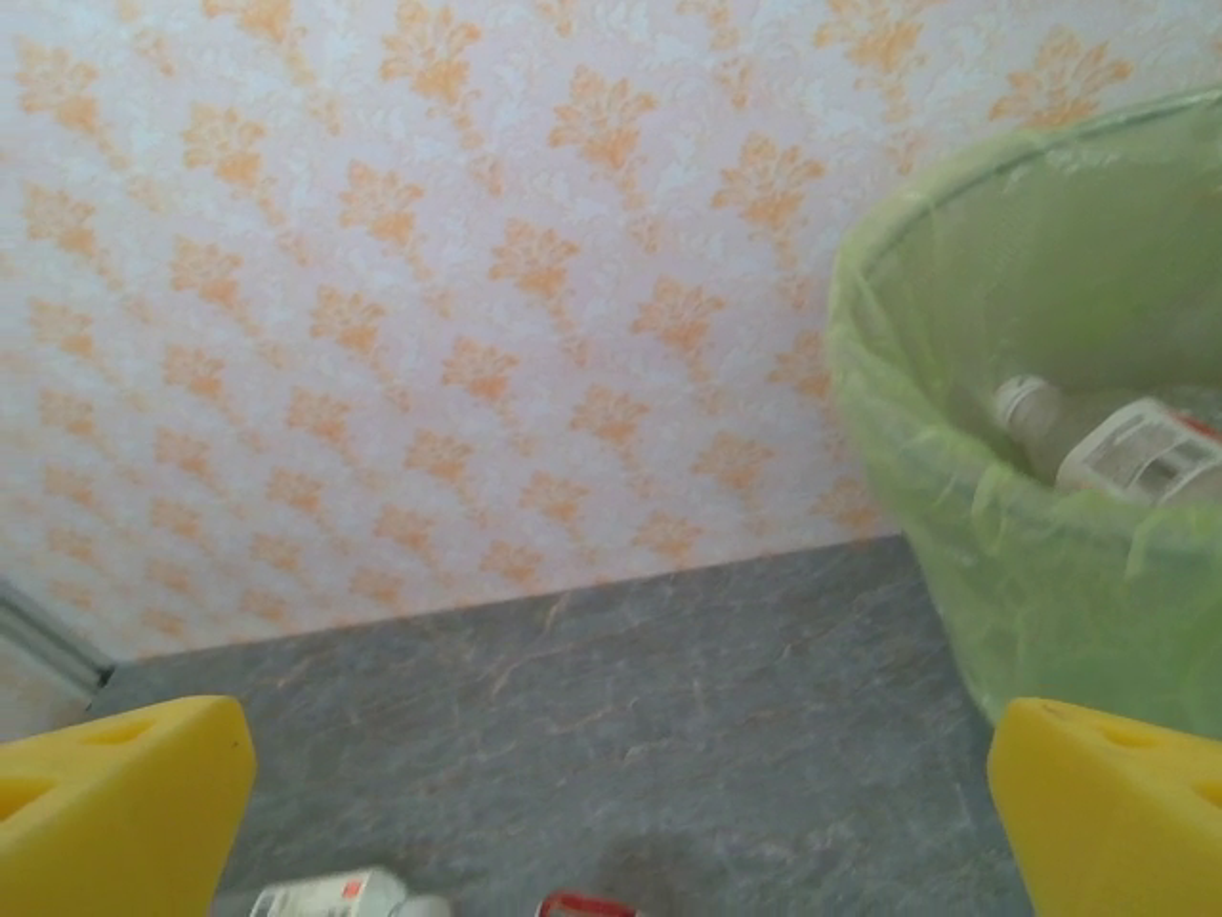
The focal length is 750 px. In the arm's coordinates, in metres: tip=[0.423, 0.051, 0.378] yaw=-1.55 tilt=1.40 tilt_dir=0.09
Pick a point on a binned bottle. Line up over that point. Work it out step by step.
Binned bottle: at (1127, 449)
Spot straight below the gripper: below the image
Offset right in the image ≈ 0.159 m
Offset up in the image ≈ 0.196 m
Image right, in the arm's axes = (cos(yaw), sin(yaw)) = (cos(-1.55), sin(-1.55)) = (0.021, -1.000)
Image up, in the arm's axes = (-sin(yaw), cos(yaw)) = (1.000, 0.021)
Move = offset right × image right + offset up × image up = 0.159 × (0.021, -1.000) + 0.196 × (1.000, 0.021) = (0.199, -0.155) m
New position = tip + move = (0.423, 0.051) + (0.199, -0.155) = (0.622, -0.104) m
Distance to move = √(0.199² + (-0.155)²) = 0.252 m
Lined up before the move (within 0.02 m)? 0.252 ≥ 0.02, so no
